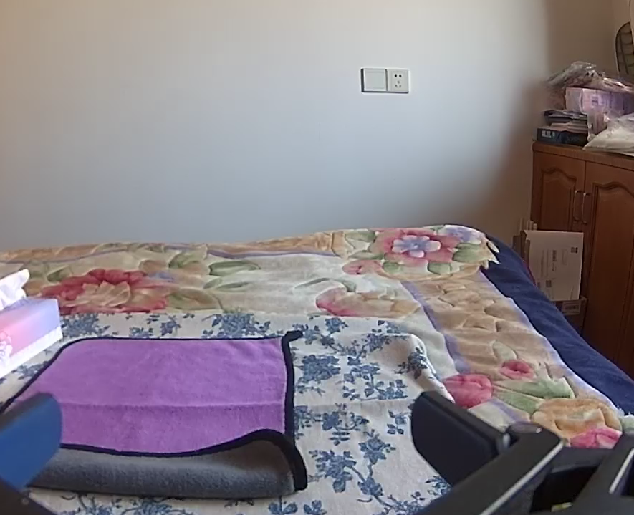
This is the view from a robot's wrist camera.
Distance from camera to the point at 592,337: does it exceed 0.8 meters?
Yes

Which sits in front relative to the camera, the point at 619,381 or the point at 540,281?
point at 619,381

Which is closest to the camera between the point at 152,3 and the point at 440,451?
point at 440,451

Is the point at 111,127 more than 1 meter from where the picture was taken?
Yes

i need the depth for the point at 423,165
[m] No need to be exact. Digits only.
1.7

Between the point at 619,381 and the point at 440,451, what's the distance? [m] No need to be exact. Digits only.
0.6

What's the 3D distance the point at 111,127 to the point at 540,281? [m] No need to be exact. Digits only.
1.4

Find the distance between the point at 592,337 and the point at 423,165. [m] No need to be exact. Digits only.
0.8

